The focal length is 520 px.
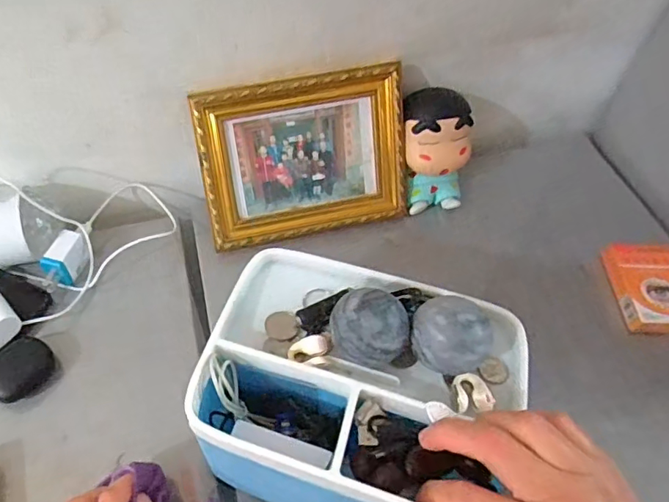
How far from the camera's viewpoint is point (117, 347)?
0.466 metres

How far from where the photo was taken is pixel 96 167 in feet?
1.695

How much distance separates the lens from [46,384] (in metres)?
0.431

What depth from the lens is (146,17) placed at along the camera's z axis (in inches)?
16.21

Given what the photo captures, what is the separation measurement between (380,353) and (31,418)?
1.016ft

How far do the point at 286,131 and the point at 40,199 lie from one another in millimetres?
253

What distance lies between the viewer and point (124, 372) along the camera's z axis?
45.4 cm

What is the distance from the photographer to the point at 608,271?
54.5 centimetres

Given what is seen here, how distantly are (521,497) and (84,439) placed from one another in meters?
0.333

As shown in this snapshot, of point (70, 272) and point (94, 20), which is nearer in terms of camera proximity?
point (94, 20)

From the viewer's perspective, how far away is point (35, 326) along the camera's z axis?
460 mm

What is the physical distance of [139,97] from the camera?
1.537ft

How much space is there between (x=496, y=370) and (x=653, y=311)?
9.01 inches

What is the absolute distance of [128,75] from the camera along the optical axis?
449mm

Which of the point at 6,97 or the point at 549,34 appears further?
the point at 549,34

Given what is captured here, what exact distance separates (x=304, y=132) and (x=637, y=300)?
34.4 centimetres

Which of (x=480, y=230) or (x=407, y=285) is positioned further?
(x=480, y=230)

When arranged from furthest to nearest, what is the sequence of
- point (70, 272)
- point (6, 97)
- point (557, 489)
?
point (70, 272) → point (6, 97) → point (557, 489)

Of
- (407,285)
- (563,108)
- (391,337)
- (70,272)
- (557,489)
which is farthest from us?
(563,108)

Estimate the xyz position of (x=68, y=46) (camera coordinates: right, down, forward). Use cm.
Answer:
(-22.2, -17.1, 41.2)

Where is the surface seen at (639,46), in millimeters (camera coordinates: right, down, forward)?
(310, -211, 591)

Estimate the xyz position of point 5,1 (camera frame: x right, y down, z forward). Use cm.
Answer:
(-25.5, -19.4, 37.6)

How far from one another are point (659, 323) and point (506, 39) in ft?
1.001
